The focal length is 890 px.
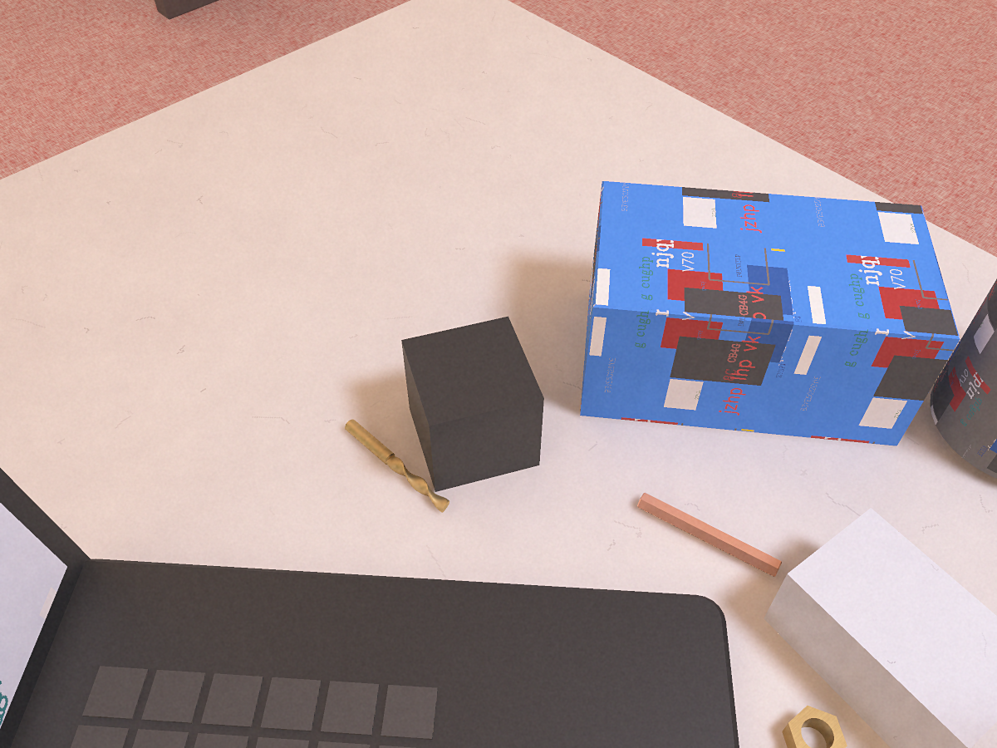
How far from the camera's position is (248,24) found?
5.881 feet

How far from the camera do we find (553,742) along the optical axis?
278 millimetres

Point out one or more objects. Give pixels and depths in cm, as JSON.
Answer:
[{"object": "block", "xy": [473, 402], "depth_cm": 32.5}]

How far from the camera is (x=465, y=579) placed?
1.073 feet

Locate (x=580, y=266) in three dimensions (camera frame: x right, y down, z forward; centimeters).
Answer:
(4.0, -5.2, 43.5)

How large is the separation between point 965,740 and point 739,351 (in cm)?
14.4

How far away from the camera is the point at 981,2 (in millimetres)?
1862

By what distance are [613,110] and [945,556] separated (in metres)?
0.306

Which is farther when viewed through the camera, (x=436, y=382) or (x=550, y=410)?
(x=550, y=410)

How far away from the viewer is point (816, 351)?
0.329 m

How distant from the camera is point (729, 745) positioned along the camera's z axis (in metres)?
0.278

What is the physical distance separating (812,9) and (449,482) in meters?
1.813

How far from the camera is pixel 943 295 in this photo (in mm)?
329

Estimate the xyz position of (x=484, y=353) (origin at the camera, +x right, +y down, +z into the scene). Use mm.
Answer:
(-5, -8, 340)

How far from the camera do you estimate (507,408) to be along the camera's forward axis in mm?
324

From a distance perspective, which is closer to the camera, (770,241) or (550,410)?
(770,241)

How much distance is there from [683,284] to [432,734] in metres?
0.179

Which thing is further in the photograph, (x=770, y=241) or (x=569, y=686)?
(x=770, y=241)
